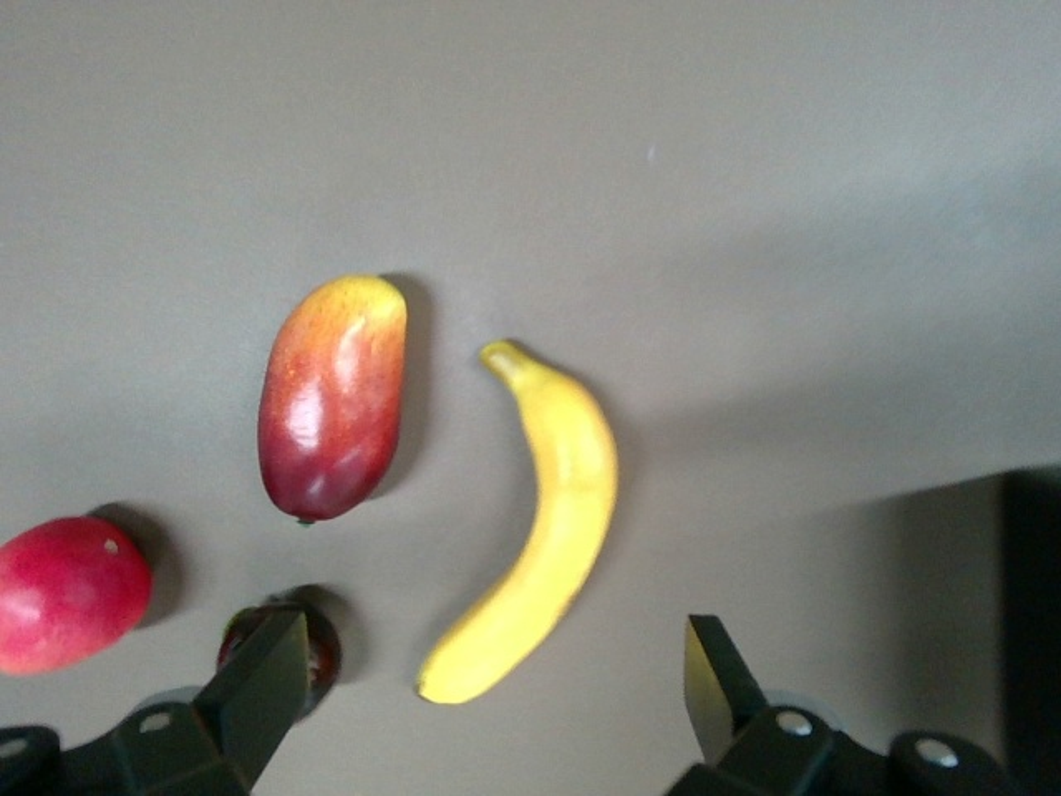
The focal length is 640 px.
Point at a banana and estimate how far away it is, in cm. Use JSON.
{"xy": [547, 523], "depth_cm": 30.1}
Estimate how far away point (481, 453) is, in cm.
33.8
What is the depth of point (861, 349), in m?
0.310
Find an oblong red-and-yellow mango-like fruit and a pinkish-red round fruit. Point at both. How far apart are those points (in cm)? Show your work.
Oblong red-and-yellow mango-like fruit: at (332, 418), depth ≈ 28.6 cm
Pinkish-red round fruit: at (67, 594), depth ≈ 31.1 cm
Gap across the image ≈ 16.3 cm
Depth gap = 31.1 − 28.6 = 2.5 cm
Distance = √(gap across the image² + depth gap²) = √(16.3² + 2.5²) = 16.5 cm
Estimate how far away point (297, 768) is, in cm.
37.8
